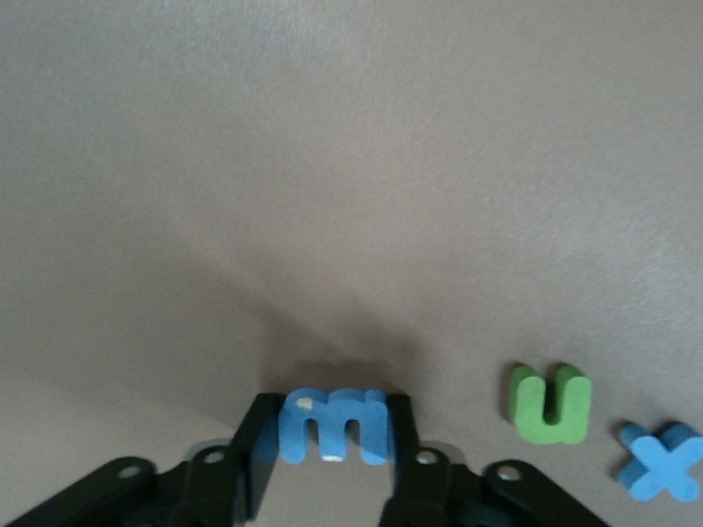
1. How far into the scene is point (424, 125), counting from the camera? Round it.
around 0.14 m
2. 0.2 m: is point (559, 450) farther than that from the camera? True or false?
false
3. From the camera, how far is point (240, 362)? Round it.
around 0.15 m
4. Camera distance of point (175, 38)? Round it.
around 0.13 m
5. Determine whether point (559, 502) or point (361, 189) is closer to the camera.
point (559, 502)
